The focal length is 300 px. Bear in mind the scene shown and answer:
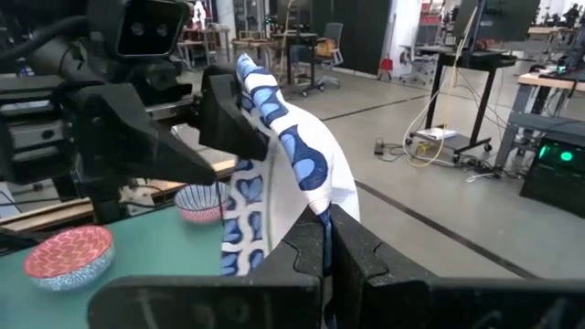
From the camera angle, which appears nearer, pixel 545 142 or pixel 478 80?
pixel 545 142

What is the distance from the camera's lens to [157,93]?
0.738ft

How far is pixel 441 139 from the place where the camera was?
3.21 metres

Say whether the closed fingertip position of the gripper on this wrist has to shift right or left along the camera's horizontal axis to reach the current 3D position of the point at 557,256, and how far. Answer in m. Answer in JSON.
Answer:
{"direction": "right", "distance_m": 1.570}

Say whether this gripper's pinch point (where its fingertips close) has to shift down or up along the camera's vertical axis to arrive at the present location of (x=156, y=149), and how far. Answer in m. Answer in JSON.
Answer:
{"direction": "up", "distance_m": 0.029}

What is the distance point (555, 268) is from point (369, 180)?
1.33 m

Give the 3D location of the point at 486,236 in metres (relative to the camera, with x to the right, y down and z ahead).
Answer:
(1.257, 0.460, 1.957)

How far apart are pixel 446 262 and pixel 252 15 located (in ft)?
16.65

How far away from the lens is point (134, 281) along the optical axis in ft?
0.12

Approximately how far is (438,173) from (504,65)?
1.15m

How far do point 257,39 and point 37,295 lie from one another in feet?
17.71

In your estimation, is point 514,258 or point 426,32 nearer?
point 514,258

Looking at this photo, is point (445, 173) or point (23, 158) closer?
point (23, 158)

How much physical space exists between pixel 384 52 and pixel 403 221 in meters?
4.71

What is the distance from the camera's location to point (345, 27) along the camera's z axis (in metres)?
5.83

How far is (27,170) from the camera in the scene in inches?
6.62

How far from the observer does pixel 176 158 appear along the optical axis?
0.608ft

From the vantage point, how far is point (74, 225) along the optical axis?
630 mm

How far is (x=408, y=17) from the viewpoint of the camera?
217.23 inches

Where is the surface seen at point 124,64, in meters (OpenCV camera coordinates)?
(-0.122, -0.073, 0.211)

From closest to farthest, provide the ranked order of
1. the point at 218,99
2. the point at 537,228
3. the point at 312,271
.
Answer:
1. the point at 312,271
2. the point at 218,99
3. the point at 537,228

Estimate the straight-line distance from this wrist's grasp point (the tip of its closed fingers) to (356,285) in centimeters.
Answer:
4.6

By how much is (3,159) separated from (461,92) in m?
4.52

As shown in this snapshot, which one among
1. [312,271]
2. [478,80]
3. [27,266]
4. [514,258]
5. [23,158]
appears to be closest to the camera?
[312,271]

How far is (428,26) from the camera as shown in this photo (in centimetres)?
539.5

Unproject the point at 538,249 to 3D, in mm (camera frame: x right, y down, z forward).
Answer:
(1518, 517, 1851)

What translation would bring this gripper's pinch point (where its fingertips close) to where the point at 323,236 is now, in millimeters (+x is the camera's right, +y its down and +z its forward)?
(-3, 0, -28)
